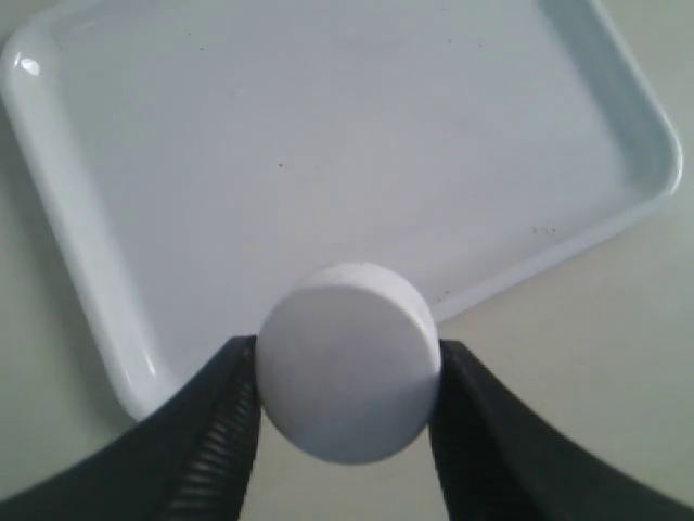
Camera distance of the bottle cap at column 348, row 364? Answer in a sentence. The depth of the bottle cap at column 348, row 364 is 10.1 cm.
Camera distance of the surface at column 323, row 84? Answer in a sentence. The depth of the surface at column 323, row 84 is 24.0 cm.
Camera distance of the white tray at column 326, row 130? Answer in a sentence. The depth of the white tray at column 326, row 130 is 23.5 cm.
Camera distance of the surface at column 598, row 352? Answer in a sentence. The depth of the surface at column 598, row 352 is 22.3 cm.
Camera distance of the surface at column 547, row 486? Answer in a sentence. The depth of the surface at column 547, row 486 is 6.8 cm.
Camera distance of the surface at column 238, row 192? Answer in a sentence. The depth of the surface at column 238, row 192 is 23.0 cm.
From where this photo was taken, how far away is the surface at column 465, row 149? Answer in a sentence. The camera's distance to the surface at column 465, row 149 comes out to 23.5 cm.
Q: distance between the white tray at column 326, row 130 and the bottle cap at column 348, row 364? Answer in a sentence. Taking depth into account, the white tray at column 326, row 130 and the bottle cap at column 348, row 364 are 15.2 cm apart.
